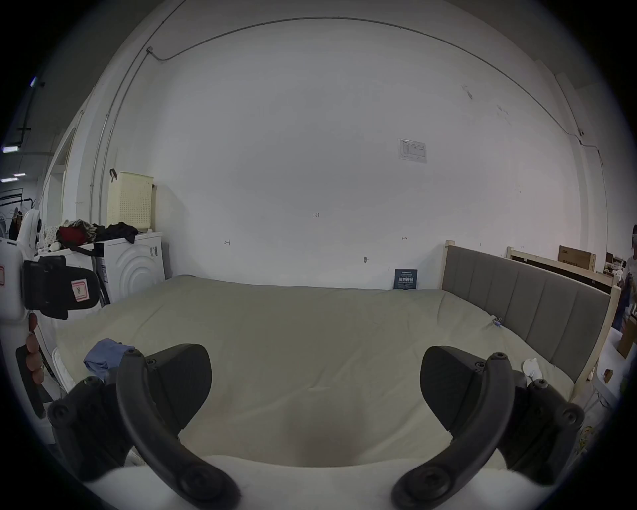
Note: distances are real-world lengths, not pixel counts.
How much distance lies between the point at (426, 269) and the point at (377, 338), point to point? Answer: Somewhere around 84.8 cm.
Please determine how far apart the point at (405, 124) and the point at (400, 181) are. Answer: roughly 46.7 cm
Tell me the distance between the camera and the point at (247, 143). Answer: Maybe 113.5 cm.
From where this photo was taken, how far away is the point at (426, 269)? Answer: Its depth is about 122.2 cm.
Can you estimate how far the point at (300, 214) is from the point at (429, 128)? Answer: About 119.5 cm.
